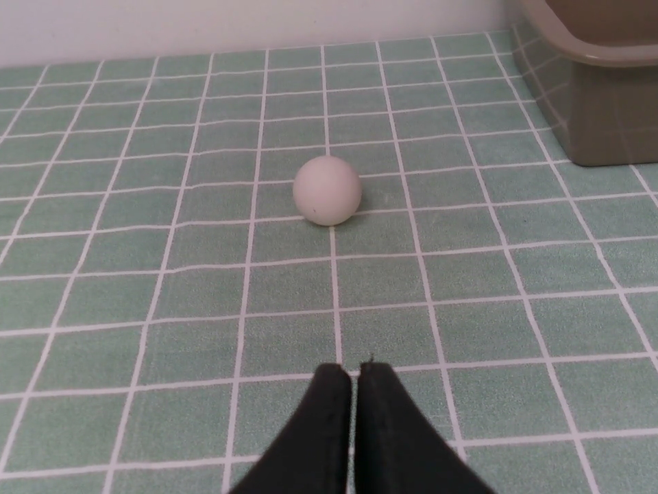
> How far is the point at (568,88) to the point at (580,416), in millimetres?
Roughly 198 millimetres.
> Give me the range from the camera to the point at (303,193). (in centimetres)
It's about 35.3 centimetres away.
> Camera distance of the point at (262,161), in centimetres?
The depth is 42.2 centimetres.
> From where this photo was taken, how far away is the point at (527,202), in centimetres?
The point at (527,202) sits about 38.1 centimetres away.
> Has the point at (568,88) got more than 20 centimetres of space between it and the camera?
yes
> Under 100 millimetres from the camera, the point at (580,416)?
no
